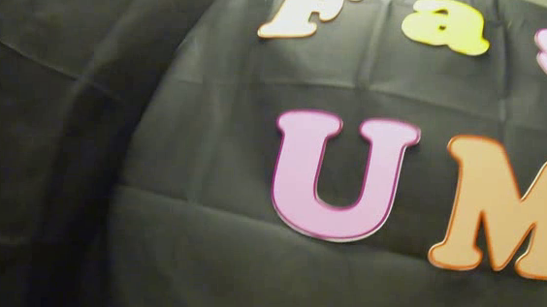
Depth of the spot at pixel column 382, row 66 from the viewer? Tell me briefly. Around 64.5 centimetres.
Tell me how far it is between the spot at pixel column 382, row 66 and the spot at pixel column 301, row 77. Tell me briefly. Around 19.1 centimetres.
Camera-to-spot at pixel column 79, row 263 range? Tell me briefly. Around 60.7 centimetres.
